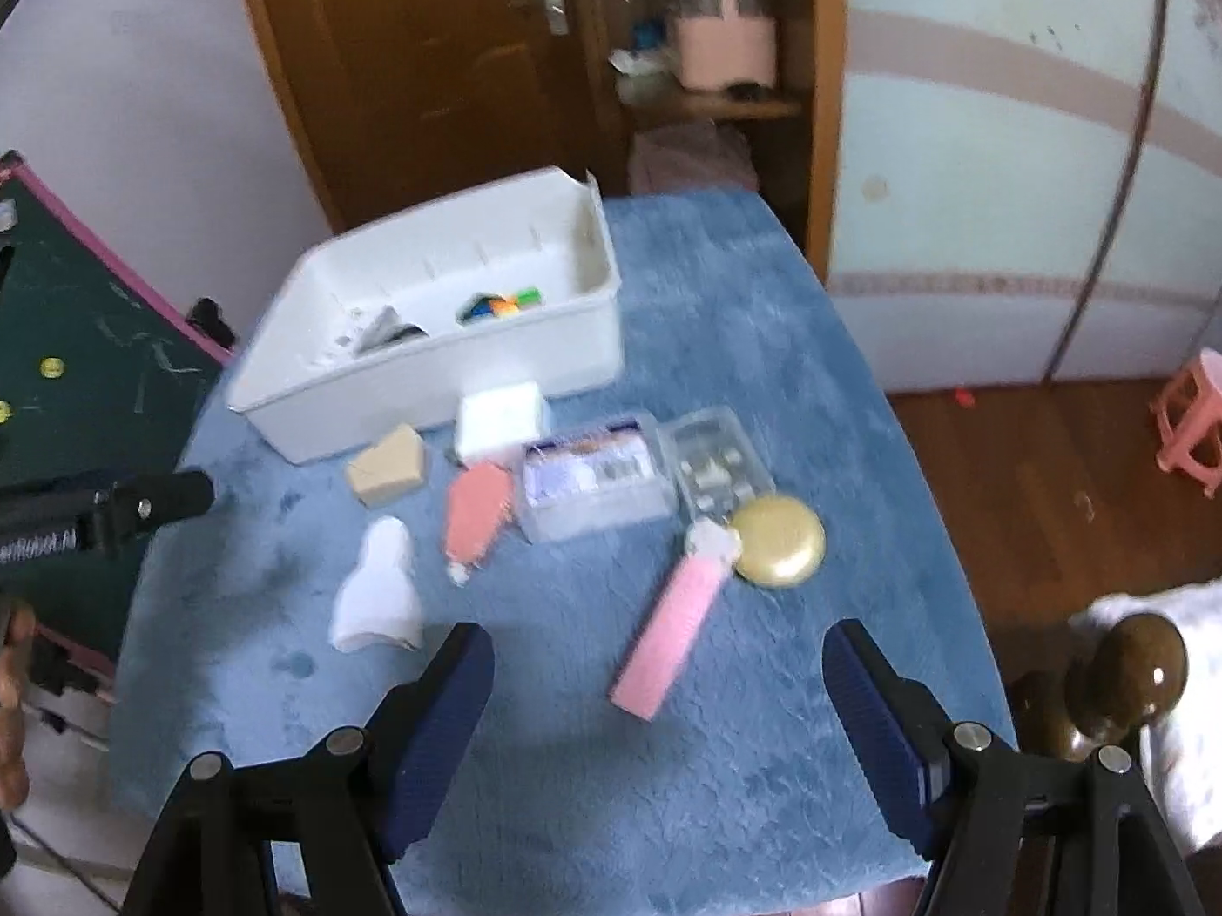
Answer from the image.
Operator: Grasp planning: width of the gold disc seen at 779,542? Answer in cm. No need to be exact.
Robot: Roughly 5 cm.
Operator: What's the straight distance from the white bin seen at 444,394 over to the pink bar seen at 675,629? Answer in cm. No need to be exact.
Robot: Roughly 22 cm.
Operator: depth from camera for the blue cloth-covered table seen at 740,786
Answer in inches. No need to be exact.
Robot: Roughly 9 in.
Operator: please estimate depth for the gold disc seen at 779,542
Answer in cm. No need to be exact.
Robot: Roughly 27 cm.
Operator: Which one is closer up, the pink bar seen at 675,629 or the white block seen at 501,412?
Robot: The pink bar.
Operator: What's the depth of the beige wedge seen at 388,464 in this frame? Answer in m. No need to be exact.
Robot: Roughly 0.33 m.
